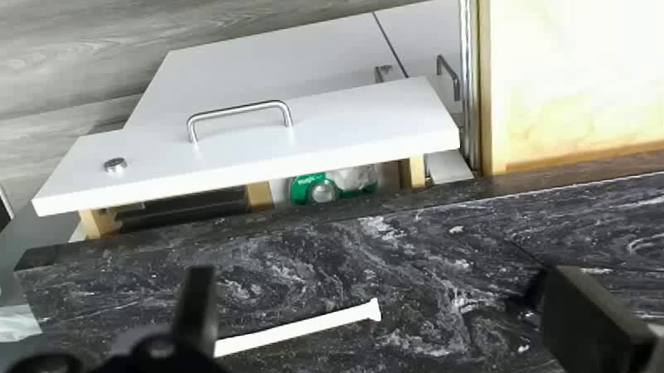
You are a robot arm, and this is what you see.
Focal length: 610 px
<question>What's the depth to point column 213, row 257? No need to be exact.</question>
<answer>Roughly 56 cm.</answer>
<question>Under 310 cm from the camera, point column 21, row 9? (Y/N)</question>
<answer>Y.</answer>
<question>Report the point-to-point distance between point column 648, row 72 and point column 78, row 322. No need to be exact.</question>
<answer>Roughly 63 cm.</answer>
